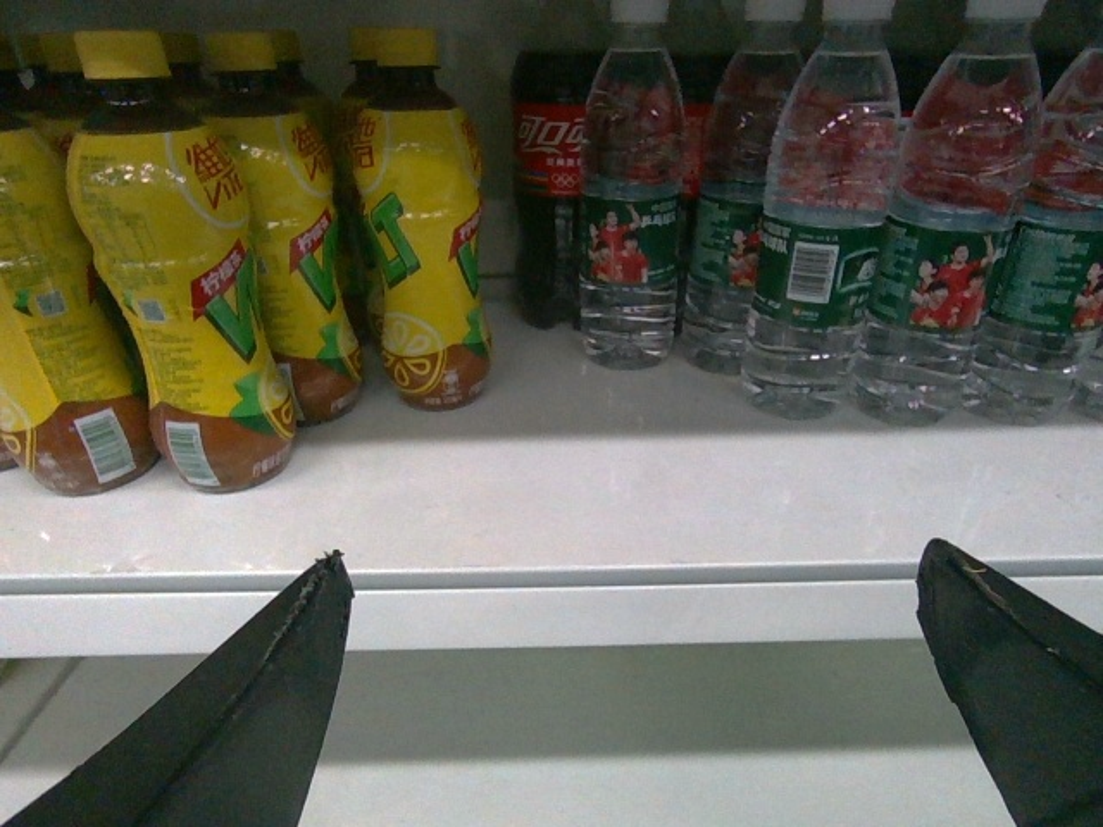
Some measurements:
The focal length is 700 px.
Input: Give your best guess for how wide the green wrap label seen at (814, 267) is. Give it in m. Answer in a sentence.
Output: My estimate is 0.059 meters.
